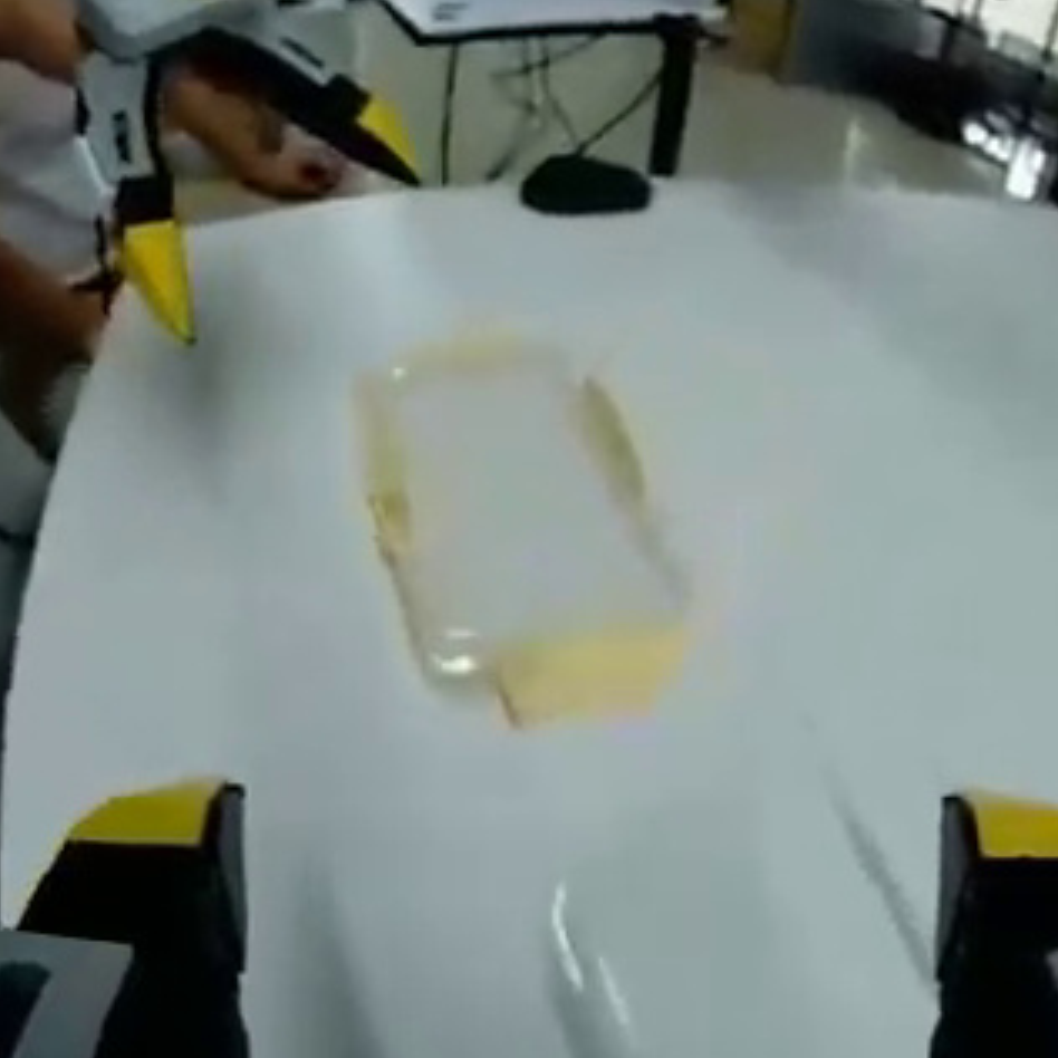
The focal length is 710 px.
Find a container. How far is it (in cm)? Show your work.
Location: (517, 520)
Opposite edges: (392, 576), (649, 490)
Size in pixels = √((649 - 392)² + (576 - 490)²) = 271 px
Real size ≈ 11.2 cm
Distance from the camera = focal length · real size / size in pixels = 710 · 11.2 / 271 = 29.3 cm
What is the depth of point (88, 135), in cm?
20.5
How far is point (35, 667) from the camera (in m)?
0.213
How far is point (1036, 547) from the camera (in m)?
0.298
